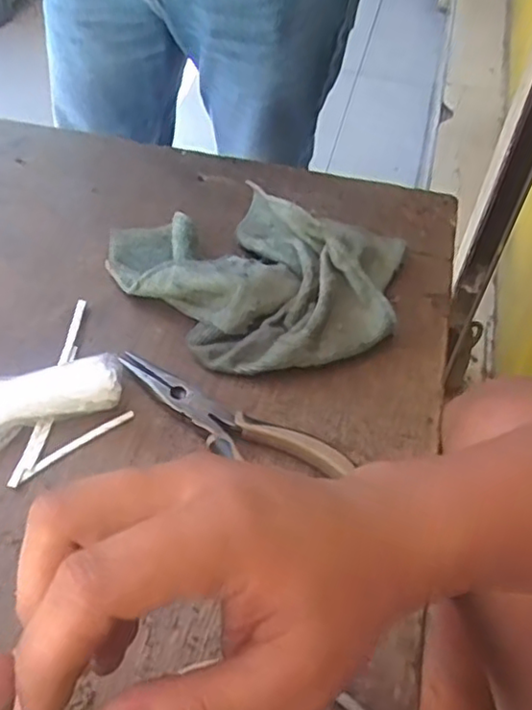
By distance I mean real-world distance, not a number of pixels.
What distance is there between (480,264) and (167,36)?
0.47 m

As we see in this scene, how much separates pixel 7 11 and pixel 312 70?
206.2cm

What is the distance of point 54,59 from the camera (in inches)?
31.30

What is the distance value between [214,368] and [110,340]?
85mm

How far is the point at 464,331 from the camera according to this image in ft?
3.17

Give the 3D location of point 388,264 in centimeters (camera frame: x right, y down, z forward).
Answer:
(9.7, -7.2, 53.3)

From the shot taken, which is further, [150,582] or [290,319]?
[290,319]

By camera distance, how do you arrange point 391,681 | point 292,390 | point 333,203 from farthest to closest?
point 333,203, point 292,390, point 391,681

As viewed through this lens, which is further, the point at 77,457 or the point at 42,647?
the point at 77,457

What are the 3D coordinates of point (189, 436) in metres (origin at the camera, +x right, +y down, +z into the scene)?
(-0.051, 0.054, 0.438)

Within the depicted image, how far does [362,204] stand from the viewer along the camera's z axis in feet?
1.98

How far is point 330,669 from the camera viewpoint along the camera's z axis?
196mm

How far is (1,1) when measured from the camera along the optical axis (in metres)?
2.28

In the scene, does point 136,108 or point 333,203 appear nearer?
point 333,203

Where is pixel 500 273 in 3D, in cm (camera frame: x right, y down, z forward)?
(40.1, -14.0, 116.0)

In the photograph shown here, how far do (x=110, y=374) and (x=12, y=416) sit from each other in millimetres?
68

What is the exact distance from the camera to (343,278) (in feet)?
1.57

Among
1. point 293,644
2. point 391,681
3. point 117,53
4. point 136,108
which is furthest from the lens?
point 136,108

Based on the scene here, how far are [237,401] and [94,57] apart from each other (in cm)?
51.7

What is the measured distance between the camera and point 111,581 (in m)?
0.17

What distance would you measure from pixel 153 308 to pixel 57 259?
0.332 feet

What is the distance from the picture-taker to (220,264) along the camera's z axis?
0.51 m

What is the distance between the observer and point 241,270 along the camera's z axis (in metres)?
0.49
